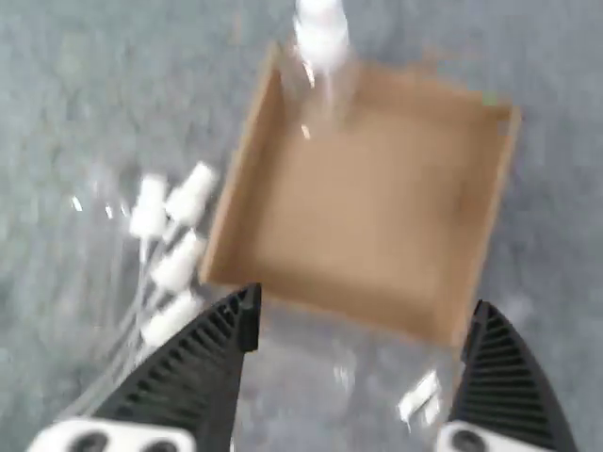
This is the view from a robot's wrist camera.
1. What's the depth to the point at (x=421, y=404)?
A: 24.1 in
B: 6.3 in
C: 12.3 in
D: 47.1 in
C
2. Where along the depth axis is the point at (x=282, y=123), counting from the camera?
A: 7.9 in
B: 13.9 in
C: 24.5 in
B
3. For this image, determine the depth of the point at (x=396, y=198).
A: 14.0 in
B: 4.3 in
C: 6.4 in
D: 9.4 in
A
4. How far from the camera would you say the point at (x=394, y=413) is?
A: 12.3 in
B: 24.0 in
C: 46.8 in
A
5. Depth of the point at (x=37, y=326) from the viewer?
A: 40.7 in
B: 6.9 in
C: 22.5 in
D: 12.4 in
D
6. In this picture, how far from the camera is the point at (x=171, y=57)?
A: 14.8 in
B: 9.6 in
A
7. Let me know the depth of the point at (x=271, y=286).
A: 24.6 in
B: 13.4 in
B
